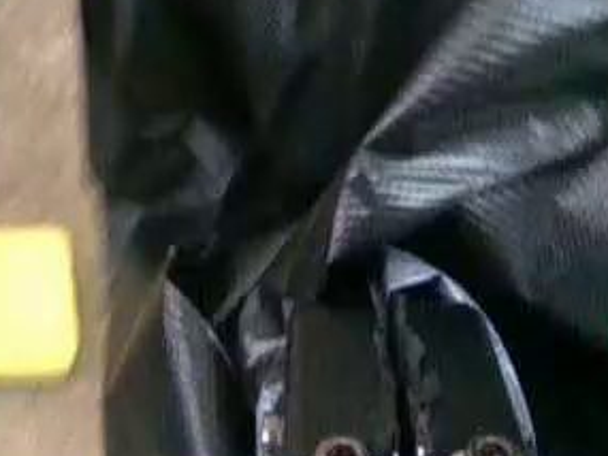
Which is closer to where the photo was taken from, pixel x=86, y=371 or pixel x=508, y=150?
pixel x=508, y=150
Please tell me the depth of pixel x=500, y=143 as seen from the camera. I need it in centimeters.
approximately 12.1 centimetres
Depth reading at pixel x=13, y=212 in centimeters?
approximately 45.2 centimetres
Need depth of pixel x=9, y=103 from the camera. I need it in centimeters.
approximately 48.1 centimetres
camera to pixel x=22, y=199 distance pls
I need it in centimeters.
approximately 45.7 centimetres
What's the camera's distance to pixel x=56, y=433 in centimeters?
approximately 40.7 centimetres
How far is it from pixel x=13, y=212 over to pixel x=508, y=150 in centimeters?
approximately 39.9 centimetres
